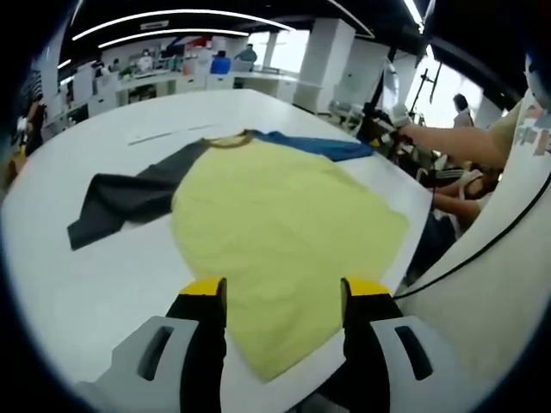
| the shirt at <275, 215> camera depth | 10.2 inches |
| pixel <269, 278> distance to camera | 7.4 inches |
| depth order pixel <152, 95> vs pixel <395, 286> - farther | Pixel <152, 95> |
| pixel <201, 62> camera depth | 61.4 inches |
